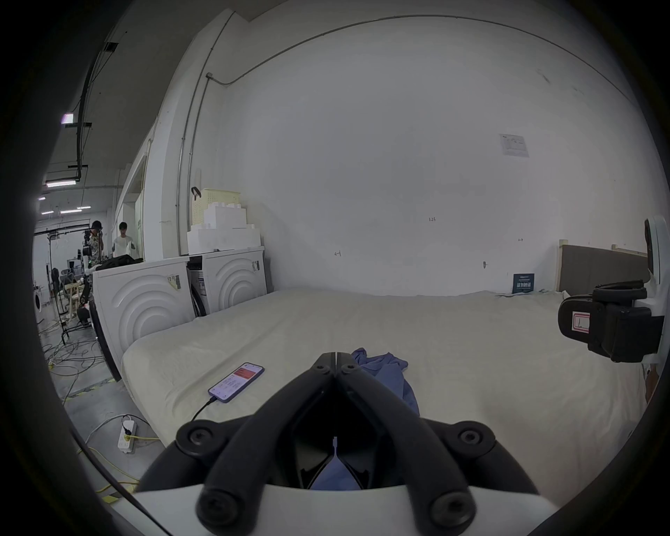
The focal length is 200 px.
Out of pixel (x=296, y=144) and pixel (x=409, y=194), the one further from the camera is pixel (x=296, y=144).
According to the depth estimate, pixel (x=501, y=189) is 0.875 m from the camera.
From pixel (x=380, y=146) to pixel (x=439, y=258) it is 0.834 m.
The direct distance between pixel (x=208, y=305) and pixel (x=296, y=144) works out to 1.355 m.
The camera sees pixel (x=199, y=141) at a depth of 1.533 m.
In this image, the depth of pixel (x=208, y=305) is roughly 1.020 m.
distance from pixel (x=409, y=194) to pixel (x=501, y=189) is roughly 0.625 m
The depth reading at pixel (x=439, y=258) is 1.115 m.
